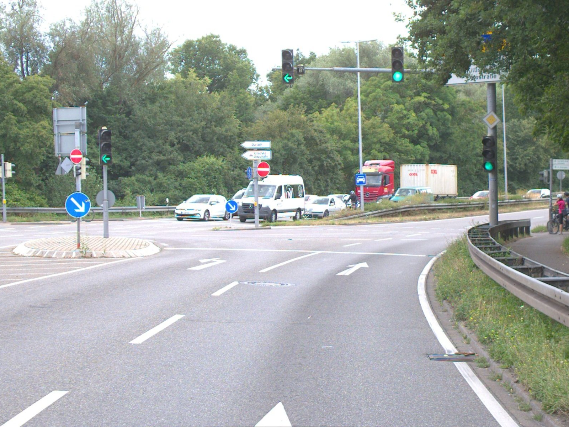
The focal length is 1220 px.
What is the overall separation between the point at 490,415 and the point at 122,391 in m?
2.78

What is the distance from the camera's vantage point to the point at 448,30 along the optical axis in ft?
90.4

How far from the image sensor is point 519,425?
329 inches

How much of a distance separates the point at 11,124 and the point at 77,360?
229 feet

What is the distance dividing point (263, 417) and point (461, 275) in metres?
13.2

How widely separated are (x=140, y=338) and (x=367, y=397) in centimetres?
405

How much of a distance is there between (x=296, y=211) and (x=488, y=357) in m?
56.2

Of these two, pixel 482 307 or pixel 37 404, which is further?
pixel 482 307

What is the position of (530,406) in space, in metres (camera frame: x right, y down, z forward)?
(1.85, 1.44, 9.20)

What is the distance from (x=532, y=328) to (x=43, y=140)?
222 feet

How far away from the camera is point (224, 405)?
8.84 m

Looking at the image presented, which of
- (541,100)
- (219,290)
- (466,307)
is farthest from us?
(541,100)

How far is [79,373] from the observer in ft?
33.4

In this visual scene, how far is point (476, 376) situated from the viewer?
10.8m

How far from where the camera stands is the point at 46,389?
935 cm

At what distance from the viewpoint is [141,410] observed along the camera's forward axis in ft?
27.8

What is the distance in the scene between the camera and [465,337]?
14195mm

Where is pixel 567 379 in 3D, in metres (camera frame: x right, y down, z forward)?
(2.08, 1.21, 8.99)

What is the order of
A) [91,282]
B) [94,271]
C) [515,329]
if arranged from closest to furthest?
[515,329] < [91,282] < [94,271]

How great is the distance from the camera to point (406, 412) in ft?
28.8

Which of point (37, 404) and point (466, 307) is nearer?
point (37, 404)

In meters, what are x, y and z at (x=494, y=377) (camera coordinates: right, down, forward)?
(1.87, 1.45, 10.90)

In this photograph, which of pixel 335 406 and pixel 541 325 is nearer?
pixel 335 406
